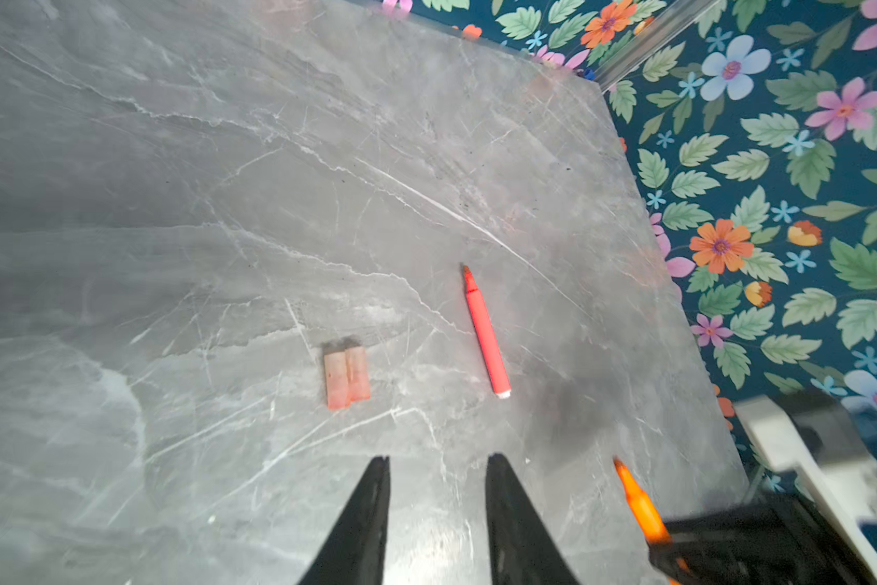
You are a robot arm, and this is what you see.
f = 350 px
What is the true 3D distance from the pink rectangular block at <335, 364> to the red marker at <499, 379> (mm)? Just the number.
155

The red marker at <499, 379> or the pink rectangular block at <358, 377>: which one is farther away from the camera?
red marker

